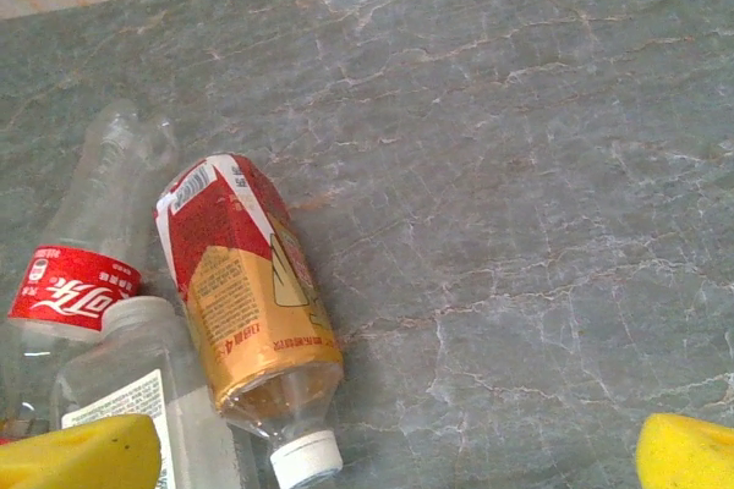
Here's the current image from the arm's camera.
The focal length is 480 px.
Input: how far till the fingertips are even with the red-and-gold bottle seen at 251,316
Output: Approx. 12.1 cm
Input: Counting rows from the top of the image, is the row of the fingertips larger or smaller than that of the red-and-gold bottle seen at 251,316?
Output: Larger
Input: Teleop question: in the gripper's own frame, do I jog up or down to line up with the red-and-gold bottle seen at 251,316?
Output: Down
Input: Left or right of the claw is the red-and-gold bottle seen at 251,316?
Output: Left
